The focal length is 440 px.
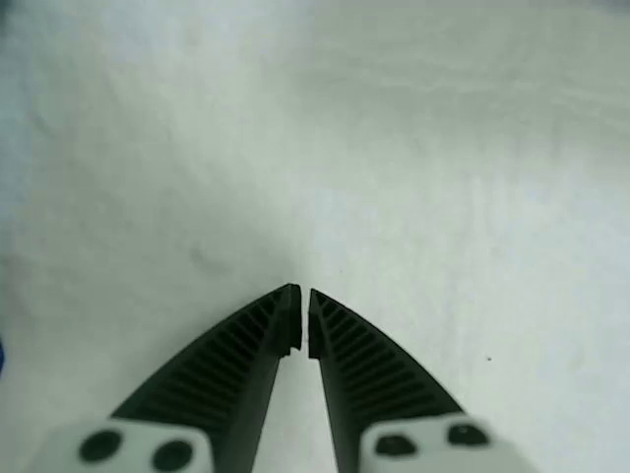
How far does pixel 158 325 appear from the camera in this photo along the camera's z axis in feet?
0.420

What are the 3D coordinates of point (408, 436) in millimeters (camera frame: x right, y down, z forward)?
(14, 33, 75)

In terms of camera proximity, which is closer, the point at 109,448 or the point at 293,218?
the point at 109,448

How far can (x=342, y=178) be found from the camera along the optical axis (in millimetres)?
129

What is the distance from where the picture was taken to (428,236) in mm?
132

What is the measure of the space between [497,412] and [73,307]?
5.09 inches

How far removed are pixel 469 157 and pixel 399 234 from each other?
3.1 centimetres

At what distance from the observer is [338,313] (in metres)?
0.115

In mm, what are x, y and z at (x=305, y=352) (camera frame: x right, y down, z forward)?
(-6, 34, 132)

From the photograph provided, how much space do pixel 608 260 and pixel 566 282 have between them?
0.015m

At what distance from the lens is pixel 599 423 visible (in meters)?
0.141

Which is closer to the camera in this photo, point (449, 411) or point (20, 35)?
point (449, 411)

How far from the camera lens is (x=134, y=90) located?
0.405ft

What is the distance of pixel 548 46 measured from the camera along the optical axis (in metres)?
0.131

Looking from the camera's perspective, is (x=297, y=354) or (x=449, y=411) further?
(x=297, y=354)

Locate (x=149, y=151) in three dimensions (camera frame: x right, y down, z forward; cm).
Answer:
(-4.9, -2.4, 12.5)

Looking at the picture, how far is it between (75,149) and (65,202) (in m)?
0.015

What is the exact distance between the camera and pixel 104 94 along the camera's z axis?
0.403 feet

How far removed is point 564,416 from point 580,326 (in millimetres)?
29

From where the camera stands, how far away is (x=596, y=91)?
5.26 inches

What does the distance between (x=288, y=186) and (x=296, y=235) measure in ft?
0.047
